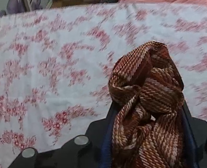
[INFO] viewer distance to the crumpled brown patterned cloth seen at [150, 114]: 4.0 in
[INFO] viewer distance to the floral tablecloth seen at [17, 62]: 11.7 in
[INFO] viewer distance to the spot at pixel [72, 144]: 3.2 in
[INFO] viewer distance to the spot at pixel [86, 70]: 10.4 in
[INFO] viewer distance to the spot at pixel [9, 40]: 13.5 in
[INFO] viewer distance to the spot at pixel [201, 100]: 8.1 in
